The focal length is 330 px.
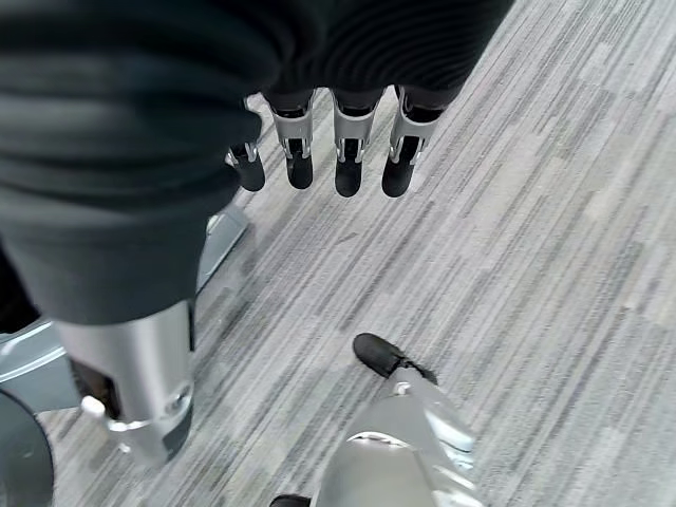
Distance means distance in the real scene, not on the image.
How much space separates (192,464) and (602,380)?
0.794 m

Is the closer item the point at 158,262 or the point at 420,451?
the point at 158,262

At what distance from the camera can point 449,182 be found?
0.739 m

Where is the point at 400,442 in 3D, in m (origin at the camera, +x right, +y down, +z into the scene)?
(0.065, 0.143, 0.277)

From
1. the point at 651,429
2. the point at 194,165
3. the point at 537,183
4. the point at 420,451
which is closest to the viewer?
the point at 194,165

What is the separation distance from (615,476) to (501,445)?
0.182 m

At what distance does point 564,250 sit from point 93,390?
0.790 meters

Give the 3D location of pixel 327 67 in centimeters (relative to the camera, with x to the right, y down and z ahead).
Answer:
(0.1, -4.6, 7.7)

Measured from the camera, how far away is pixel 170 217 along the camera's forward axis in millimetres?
60

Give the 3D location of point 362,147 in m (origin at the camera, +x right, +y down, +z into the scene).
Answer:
(0.019, -0.056, 0.155)

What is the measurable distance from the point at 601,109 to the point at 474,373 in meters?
0.627

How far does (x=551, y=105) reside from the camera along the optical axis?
73.9 centimetres

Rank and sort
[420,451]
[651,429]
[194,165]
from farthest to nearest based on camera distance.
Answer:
[651,429] → [420,451] → [194,165]

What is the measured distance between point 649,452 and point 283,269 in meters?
0.739

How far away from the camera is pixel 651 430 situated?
1.834ft

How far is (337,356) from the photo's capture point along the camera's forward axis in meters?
0.686

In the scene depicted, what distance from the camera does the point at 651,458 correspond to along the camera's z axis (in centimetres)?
54.9

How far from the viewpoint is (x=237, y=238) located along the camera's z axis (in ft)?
2.489

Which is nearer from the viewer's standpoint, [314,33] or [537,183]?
[314,33]

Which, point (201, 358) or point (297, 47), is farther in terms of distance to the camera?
point (201, 358)

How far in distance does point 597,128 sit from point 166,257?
0.933 metres

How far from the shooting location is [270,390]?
0.695m

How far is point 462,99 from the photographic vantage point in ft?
2.585
